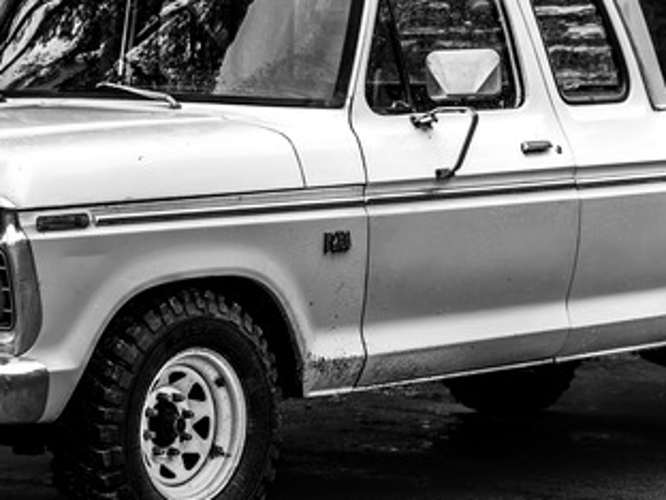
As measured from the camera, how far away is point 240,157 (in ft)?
26.8

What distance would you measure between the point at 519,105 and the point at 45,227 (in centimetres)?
239

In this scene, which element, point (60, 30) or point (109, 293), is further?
point (60, 30)

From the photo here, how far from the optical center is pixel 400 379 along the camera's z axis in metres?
8.91

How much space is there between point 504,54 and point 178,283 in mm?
1944

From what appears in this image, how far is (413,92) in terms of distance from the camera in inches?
352

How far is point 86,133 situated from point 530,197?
6.19ft

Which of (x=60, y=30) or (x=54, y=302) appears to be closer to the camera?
(x=54, y=302)

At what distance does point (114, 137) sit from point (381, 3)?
143 cm

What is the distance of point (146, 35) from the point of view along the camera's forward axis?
9.14 m

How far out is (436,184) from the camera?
8.82 metres

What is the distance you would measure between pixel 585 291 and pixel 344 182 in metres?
1.36

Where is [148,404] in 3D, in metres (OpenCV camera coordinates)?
(-0.56, 0.47, 7.95)

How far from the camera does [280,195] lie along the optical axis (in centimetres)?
826

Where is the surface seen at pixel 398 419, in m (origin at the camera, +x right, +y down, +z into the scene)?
(0.29, 0.75, 11.64)

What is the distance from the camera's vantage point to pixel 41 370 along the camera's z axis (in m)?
7.53

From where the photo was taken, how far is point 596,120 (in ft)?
31.4

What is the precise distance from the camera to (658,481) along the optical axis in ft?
32.6

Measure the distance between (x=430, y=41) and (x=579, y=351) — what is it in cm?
128

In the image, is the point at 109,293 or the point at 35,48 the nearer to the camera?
the point at 109,293

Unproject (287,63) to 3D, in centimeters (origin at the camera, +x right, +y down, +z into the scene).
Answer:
(-15, -63, 885)
